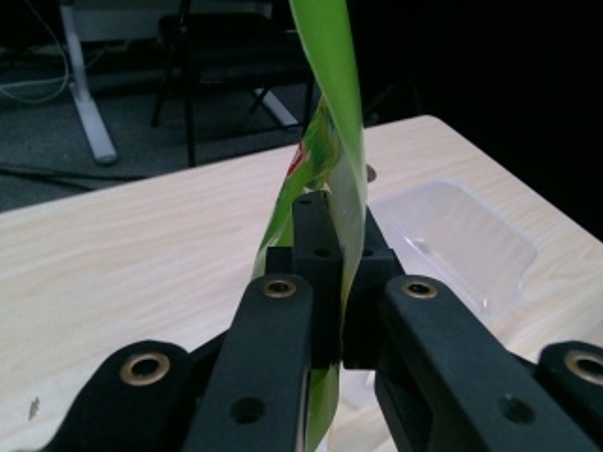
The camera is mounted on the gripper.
**Question:** Need to know the nearer one: pixel (110, 136) or pixel (272, 351).
**Answer:** Pixel (272, 351)

**Question:** Determine the distance from pixel (272, 351) to pixel (441, 138).
**Answer:** 71.3 centimetres

**Question:** how far is it pixel (81, 162) to pixel (25, 93)
**Answer:** 53.3 centimetres

**Question:** Please estimate how far pixel (23, 341) lies from pixel (475, 296).
**Answer:** 44.9 centimetres

**Question:** What distance is pixel (81, 162) from the camera at?
**Answer:** 145.5 centimetres

